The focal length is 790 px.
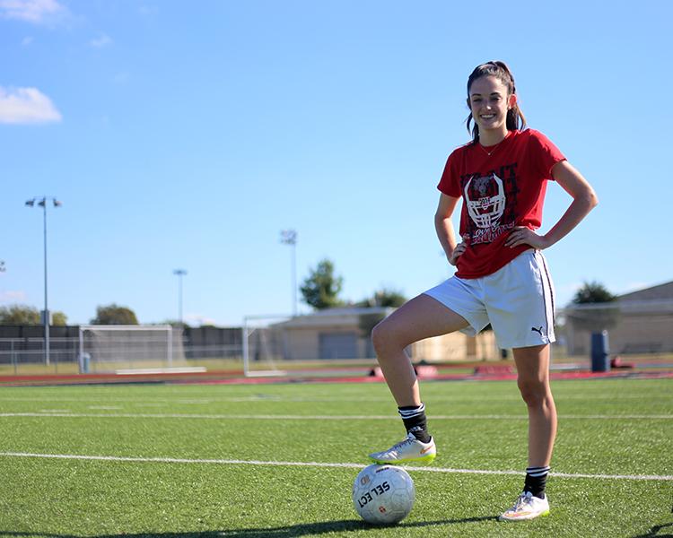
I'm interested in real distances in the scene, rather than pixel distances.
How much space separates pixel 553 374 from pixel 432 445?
70.5ft

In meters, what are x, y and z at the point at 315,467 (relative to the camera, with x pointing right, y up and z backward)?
(-0.14, -1.35, -5.37)

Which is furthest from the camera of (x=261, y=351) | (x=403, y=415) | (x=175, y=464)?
(x=261, y=351)

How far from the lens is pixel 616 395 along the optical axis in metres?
13.2

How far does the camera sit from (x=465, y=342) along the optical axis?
179ft

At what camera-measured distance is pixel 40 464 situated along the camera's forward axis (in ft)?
17.7

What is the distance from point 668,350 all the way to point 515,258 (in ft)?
92.6

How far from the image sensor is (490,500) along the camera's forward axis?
4.21m

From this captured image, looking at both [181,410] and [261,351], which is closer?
[181,410]

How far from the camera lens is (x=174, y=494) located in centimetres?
437

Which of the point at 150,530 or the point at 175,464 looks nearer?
the point at 150,530

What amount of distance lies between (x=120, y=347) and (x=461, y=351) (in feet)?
71.0

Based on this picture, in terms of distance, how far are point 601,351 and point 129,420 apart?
18391 mm

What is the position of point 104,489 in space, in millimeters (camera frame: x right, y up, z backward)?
(-1327, -1260, -4527)

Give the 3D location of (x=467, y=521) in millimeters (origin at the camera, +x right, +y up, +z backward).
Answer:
(612, -1184, -3711)

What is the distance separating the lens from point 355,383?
71.7 ft

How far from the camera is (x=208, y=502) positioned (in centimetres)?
416

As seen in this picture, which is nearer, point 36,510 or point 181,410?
point 36,510

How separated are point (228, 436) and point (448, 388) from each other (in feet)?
33.9

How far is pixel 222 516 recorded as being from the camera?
151 inches

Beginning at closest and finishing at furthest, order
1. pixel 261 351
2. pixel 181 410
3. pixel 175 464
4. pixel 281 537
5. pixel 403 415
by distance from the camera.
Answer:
1. pixel 281 537
2. pixel 403 415
3. pixel 175 464
4. pixel 181 410
5. pixel 261 351

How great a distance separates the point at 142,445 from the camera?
6.64 meters

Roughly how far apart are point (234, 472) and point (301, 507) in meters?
1.22
